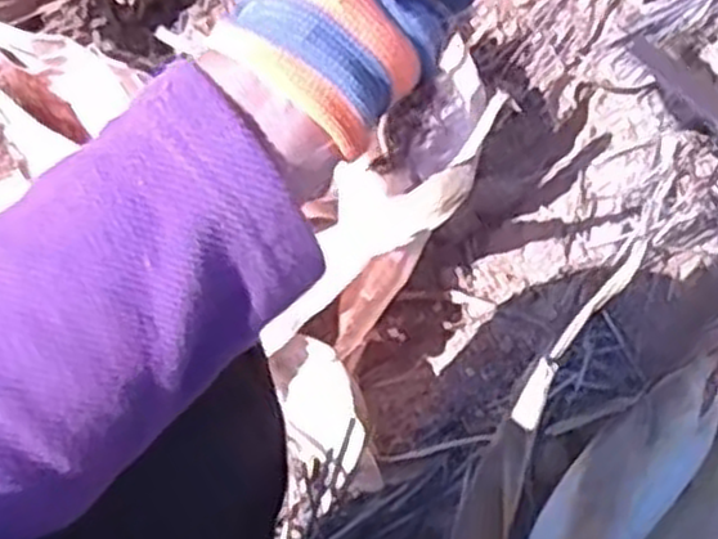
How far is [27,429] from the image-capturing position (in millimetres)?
324

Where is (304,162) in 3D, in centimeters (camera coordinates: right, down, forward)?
(-1.9, -3.9, 33.9)

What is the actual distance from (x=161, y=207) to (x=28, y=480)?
96 mm

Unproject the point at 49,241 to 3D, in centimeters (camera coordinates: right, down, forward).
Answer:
(-9.7, -1.0, 31.9)

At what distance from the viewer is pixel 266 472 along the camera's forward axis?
1.561 feet

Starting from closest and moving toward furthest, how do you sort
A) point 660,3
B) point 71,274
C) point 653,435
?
point 71,274, point 653,435, point 660,3

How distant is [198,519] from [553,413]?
0.368 metres

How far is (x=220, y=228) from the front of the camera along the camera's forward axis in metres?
0.328

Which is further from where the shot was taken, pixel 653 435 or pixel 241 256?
pixel 653 435

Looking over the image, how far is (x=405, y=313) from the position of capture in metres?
0.828

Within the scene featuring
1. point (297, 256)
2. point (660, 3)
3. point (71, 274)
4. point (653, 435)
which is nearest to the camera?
point (71, 274)

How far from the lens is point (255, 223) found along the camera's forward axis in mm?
332

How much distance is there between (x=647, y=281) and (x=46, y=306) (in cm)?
61.8

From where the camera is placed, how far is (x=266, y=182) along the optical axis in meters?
0.330

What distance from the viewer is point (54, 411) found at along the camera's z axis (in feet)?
1.067

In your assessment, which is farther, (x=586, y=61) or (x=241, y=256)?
(x=586, y=61)

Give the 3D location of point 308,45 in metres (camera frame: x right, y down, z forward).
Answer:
(-0.018, -0.079, 0.329)

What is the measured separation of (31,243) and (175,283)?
1.80 inches

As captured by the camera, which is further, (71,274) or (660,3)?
(660,3)

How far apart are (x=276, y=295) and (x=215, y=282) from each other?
28 mm

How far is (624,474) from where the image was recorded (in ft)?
2.316

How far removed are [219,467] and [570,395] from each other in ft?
1.239

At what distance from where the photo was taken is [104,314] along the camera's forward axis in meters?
0.324
